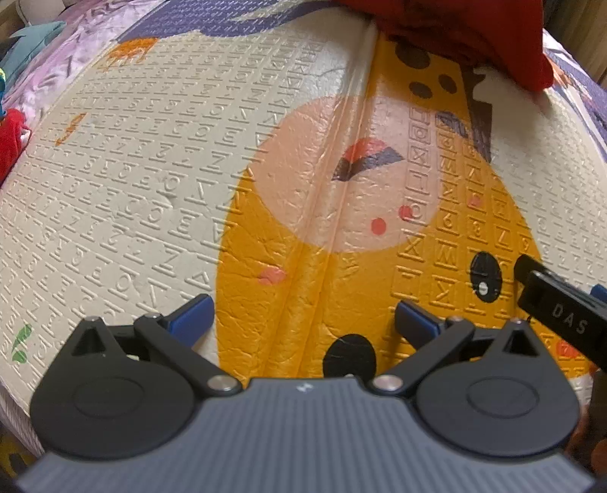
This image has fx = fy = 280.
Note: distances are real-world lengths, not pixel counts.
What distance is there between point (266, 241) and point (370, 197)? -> They're about 7.5 cm apart.
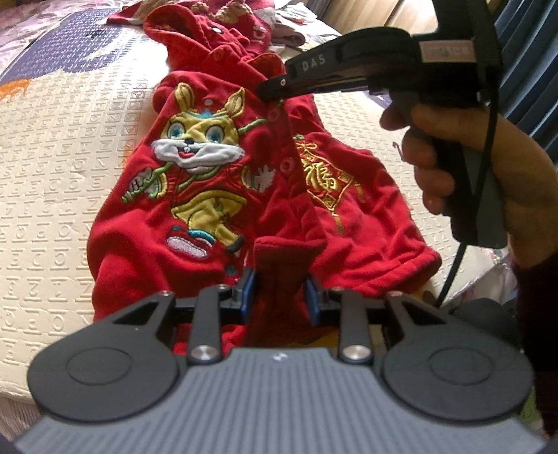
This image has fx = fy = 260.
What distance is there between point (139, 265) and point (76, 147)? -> They're about 17.9 cm apart.
